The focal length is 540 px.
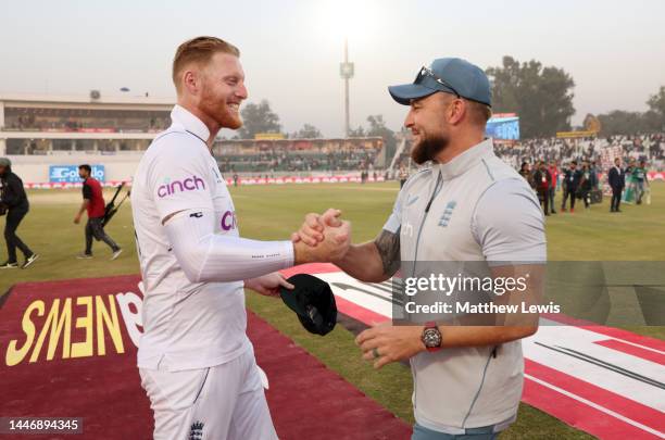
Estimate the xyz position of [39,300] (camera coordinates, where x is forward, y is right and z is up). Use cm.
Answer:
(857, -469, -129)

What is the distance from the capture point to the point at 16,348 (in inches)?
249

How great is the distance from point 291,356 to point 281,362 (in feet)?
0.61

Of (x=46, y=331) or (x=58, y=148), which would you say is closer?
(x=46, y=331)

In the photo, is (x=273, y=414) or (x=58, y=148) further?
(x=58, y=148)

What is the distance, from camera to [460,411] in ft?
7.26

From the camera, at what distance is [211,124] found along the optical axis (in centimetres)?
269

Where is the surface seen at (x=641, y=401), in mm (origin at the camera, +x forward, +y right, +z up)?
(4551, 2627, -1542)

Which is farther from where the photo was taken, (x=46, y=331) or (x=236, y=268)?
(x=46, y=331)

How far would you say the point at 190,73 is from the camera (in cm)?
259

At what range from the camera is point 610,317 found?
6949 millimetres

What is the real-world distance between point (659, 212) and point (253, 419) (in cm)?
2110

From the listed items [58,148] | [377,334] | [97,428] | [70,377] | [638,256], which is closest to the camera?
[377,334]

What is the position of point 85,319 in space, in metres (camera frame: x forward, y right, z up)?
(7.43, -3.43, -1.39)

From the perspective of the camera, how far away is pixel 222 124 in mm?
2723

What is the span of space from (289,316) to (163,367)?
498cm

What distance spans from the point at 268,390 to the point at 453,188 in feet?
10.9

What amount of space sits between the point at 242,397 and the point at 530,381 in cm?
331

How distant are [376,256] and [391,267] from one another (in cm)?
12

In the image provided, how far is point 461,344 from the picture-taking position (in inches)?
82.0

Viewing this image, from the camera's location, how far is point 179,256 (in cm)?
211

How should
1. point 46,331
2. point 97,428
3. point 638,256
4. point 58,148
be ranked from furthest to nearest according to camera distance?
1. point 58,148
2. point 638,256
3. point 46,331
4. point 97,428

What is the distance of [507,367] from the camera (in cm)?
224
